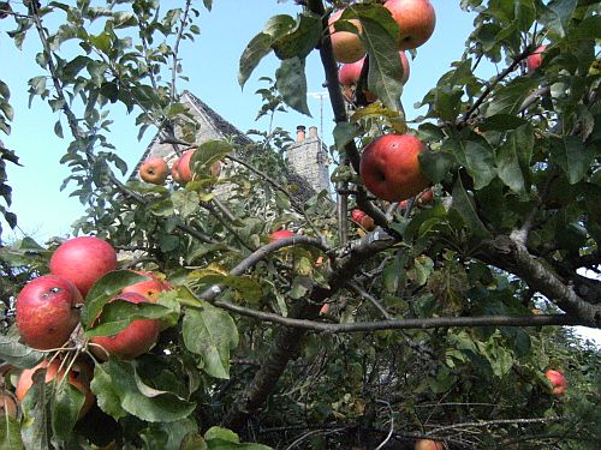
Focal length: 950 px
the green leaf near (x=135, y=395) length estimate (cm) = 9.1
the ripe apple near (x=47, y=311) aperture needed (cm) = 7.1
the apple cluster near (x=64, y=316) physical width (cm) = 17.4
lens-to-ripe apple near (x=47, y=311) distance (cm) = 89.7
